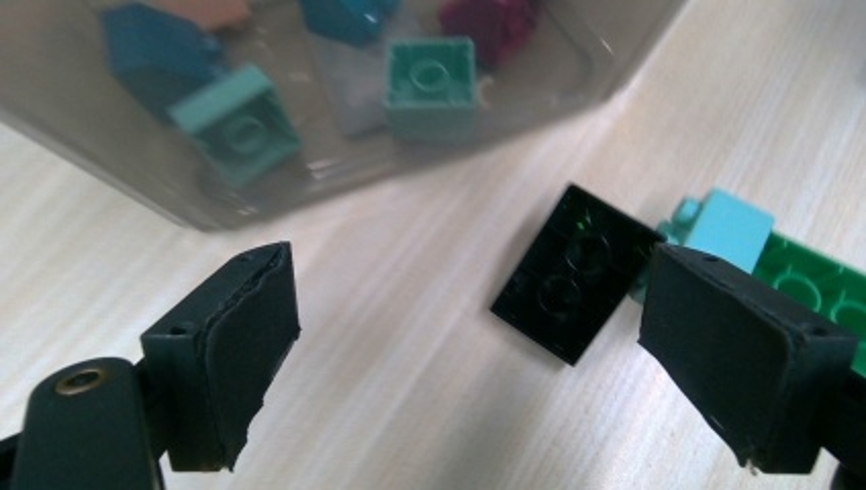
Query: need width of the teal-green block near (431, 96)
Result: about 1.2 in
Query: Which has the lower depth value, the blue block near (348, 21) or the teal-green block near (431, 96)?
Result: the teal-green block
Query: What's the length of the vector from the blue block near (348, 21) to the teal-green block near (431, 96)?
Result: about 2.6 in
